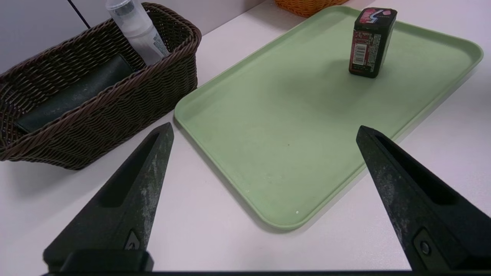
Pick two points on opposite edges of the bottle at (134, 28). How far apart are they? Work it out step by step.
Real span ~ 4.0 cm
Edges: (124, 35), (150, 19)
Apparent span = sqrt((150 - 124)**2 + (35 - 19)**2) = 31 px
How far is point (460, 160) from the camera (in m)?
0.260
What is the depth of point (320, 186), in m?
0.274
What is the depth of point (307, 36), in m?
0.454
